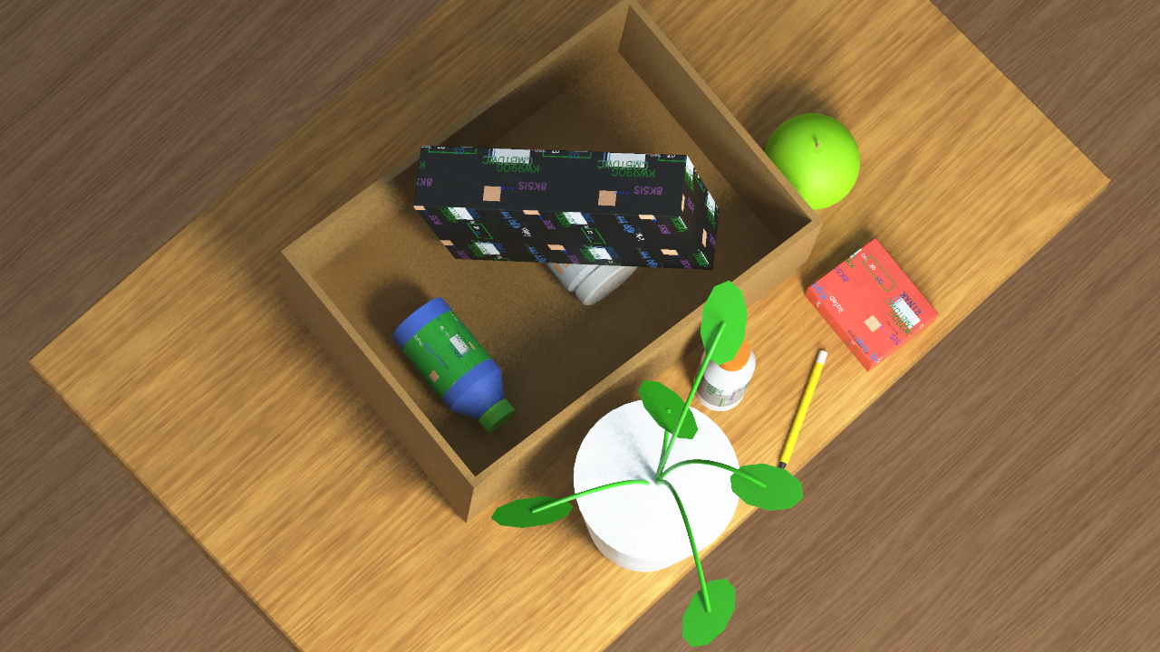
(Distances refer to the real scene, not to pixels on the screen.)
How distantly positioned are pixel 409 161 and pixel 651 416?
30.1 cm

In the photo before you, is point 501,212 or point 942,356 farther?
point 942,356

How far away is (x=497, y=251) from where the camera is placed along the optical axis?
3738 mm

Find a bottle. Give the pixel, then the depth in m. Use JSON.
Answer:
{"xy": [726, 379], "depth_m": 3.711}

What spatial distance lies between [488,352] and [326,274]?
0.156 meters

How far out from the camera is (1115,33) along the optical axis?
16.177ft

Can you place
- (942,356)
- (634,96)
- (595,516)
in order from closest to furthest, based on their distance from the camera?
1. (595,516)
2. (634,96)
3. (942,356)

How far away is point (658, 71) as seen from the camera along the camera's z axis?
3813mm

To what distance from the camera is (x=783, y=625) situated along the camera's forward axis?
470.5 centimetres

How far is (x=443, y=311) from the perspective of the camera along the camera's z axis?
3742mm

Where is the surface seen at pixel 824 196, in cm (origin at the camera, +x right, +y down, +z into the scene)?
(21.2, -11.2, 379.5)

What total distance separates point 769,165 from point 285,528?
0.515 meters

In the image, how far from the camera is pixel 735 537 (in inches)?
186.18

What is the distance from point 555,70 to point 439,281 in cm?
20.9

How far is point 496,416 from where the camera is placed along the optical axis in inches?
146.72

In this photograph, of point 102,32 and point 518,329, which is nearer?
point 518,329

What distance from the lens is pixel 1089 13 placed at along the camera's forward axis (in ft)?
16.192

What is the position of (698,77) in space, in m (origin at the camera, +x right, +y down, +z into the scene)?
(0.101, -0.213, 3.749)
